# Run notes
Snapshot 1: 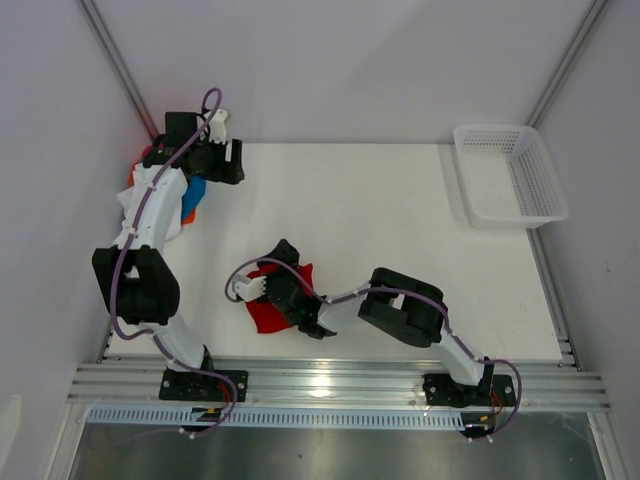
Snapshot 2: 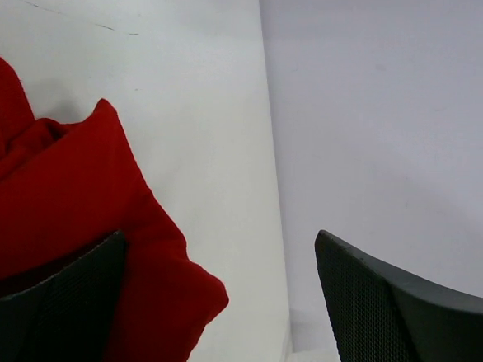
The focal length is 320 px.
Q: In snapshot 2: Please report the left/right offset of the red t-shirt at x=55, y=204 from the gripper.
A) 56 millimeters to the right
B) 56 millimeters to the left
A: B
